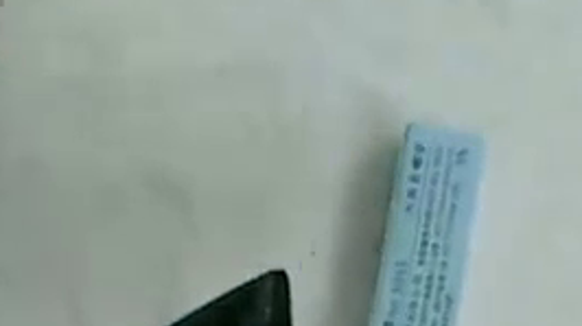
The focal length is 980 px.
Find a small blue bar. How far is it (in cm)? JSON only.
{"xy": [421, 276], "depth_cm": 18.0}
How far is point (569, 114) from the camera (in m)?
0.203
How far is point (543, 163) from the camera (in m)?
0.201
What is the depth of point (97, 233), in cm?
19.5
